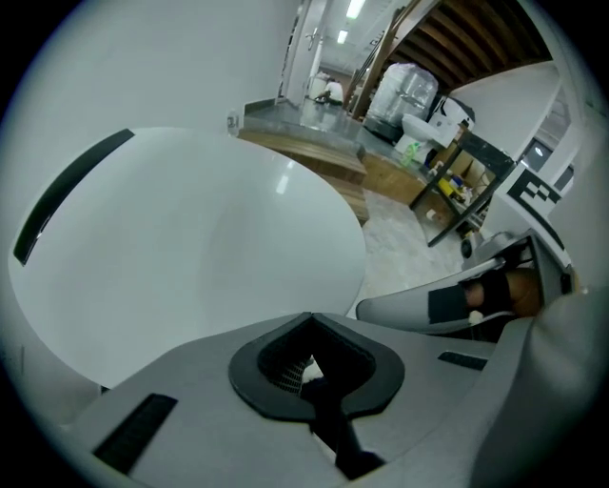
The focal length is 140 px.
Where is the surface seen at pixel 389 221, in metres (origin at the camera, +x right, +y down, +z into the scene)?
(0.611, -0.165, 1.008)

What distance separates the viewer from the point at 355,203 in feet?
2.719

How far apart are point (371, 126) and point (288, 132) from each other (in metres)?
1.311

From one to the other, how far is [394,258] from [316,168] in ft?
2.503

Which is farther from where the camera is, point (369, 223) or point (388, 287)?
point (369, 223)

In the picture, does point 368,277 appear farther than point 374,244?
No

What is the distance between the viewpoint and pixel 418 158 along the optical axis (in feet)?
4.440

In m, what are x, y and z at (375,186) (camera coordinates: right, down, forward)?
(0.574, -0.495, 1.141)

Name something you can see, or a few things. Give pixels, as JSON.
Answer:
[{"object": "broad lid", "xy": [189, 248]}]

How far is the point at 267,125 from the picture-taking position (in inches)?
36.32

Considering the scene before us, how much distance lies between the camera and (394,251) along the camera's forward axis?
847 millimetres

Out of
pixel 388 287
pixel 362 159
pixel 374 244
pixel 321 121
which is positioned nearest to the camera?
pixel 388 287

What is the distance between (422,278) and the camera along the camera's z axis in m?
0.777

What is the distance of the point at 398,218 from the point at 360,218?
0.522 meters

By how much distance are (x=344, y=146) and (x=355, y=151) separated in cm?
9.6

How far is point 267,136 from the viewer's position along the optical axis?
2.916 ft

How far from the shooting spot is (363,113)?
1955 millimetres

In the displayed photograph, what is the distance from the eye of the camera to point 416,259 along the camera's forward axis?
2.815ft
